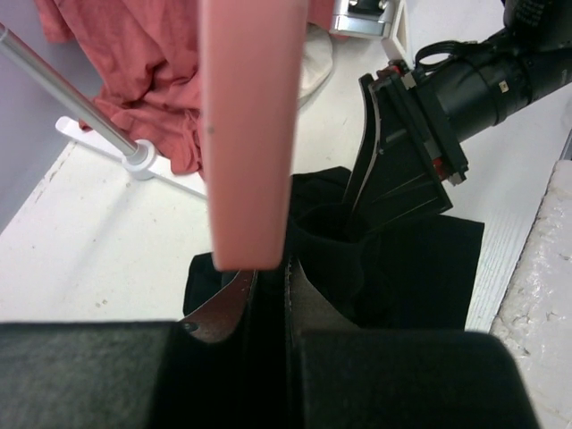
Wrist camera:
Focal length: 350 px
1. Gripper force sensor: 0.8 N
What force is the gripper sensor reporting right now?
The gripper force sensor reads 0.8 N.
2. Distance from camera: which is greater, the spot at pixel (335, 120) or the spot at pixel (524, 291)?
the spot at pixel (335, 120)
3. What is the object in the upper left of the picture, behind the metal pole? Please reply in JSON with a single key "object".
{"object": "crumpled red cloth"}
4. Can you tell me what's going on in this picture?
A gripper camera looks down at a pale surface with a pink bar close to the lens, a crumpled red cloth and a metal pole behind it, dark fabric below, and a black robotic arm with its own gripper reaching in from the right.
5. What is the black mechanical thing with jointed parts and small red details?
It looks like a robotic arm with a gripper on its end.
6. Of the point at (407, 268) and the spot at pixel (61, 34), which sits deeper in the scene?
the spot at pixel (61, 34)
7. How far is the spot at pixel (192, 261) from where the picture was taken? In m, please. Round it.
0.48 m
